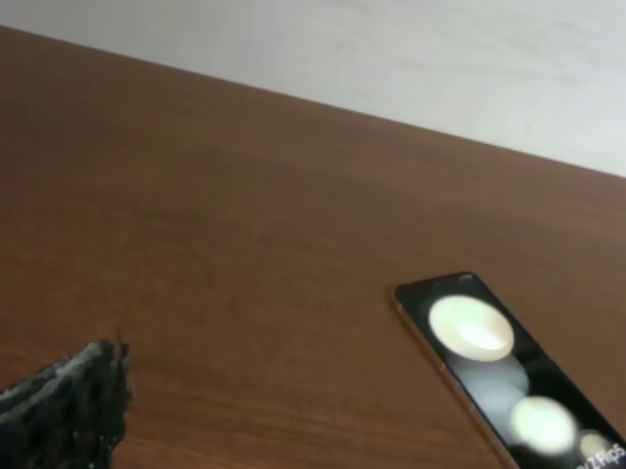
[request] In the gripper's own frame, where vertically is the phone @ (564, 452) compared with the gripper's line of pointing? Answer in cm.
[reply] 18.8 cm down
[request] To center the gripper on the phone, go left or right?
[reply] Right
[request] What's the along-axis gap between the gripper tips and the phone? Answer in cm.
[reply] 13.4 cm
